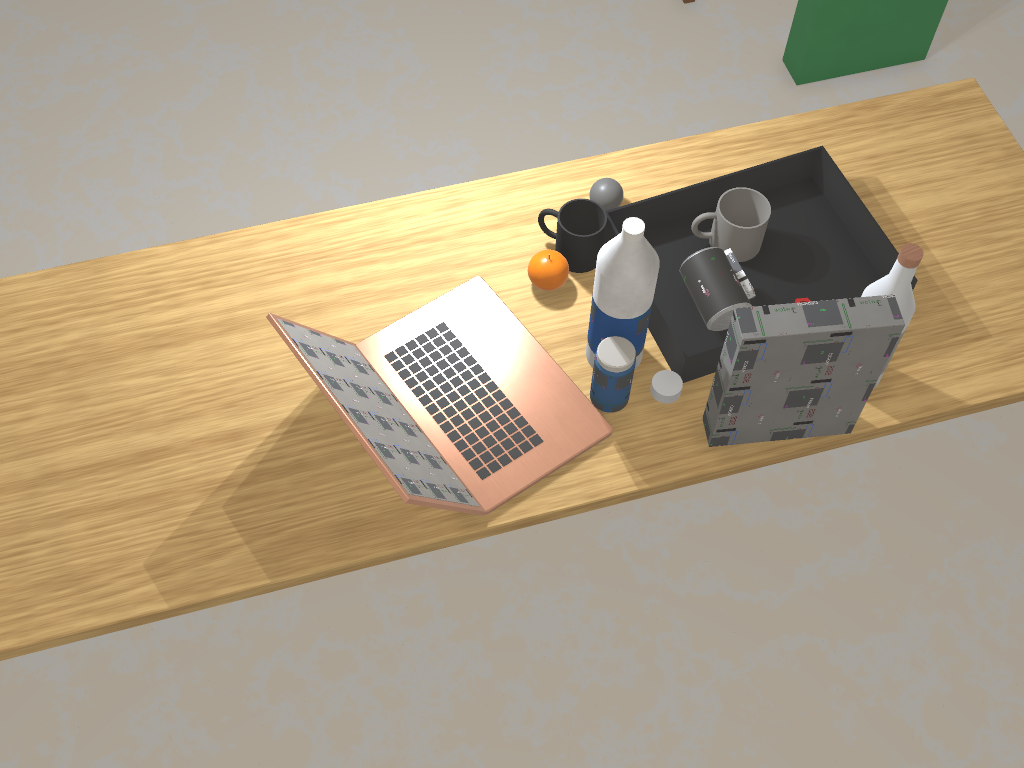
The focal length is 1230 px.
Q1. Find the real distance, not the image one, between the ball at pixel column 607, row 193 and the cap at pixel column 666, row 386.
A1. 0.36 m

Q2. Does the box at pixel column 799, row 368 lie beyond 4 m of the camera? Return a boolean.
A2. false

Q3. Which has the lower depth value, the spot at pixel column 45, row 755 or the spot at pixel column 759, row 457?
A3. the spot at pixel column 759, row 457

Q4. Seen from the camera, which is farther off, the cap at pixel column 666, row 386 or the spot at pixel column 698, row 628?
A4. the spot at pixel column 698, row 628

Q5. the spot at pixel column 1015, row 527 vs the spot at pixel column 521, row 419, which is further away
A5. the spot at pixel column 1015, row 527

Q6. how far between the mug at pixel column 740, row 213 and the box at pixel column 799, row 368
A6. 0.45 m

Q7. Camera-to-mug at pixel column 740, row 213 range?
A7. 2.04 m

